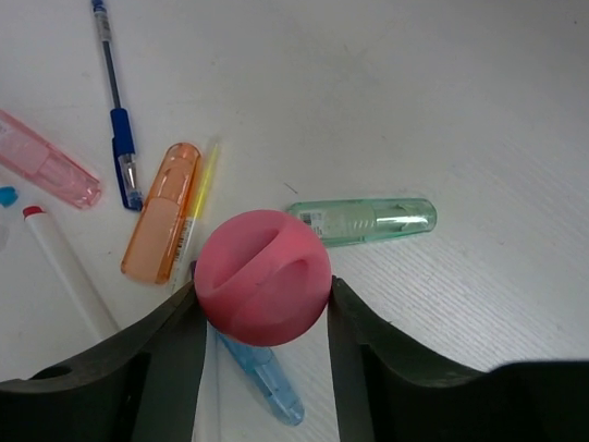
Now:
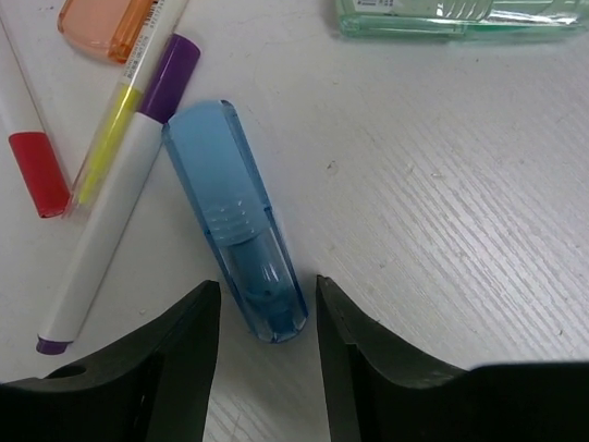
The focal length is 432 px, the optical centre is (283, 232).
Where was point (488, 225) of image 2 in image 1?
hidden
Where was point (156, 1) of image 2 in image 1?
[180, 246]
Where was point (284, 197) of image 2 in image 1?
[278, 351]
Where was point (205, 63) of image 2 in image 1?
hidden
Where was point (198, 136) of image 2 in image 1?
hidden
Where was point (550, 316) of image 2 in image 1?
hidden
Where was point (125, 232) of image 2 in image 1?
hidden
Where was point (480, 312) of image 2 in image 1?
hidden
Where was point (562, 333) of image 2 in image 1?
hidden
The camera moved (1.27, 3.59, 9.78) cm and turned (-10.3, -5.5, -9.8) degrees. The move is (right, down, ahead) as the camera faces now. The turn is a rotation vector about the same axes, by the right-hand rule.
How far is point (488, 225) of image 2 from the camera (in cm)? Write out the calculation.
In image 1: hidden, so can't triangulate
Depth by eye ≈ 14.6 cm
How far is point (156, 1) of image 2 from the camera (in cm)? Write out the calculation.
In image 1: (180, 246)
Lens distortion: small
Without the rotation = (180, 246) rotated by (10.3, 5.5, 9.8) degrees = (228, 154)
Shift in y = 154 − 1 = 153 px
Pixels from centre = 154 − 232 = -78 px
Depth = (focal length × move down − pixels from centre × move ahead) ÷ shift = (432 × 3.59 − (-78) × 9.78) ÷ 153 = (1550.88 − (-762.84)) ÷ 153 = 2313.72 ÷ 153 = 15.1 cm
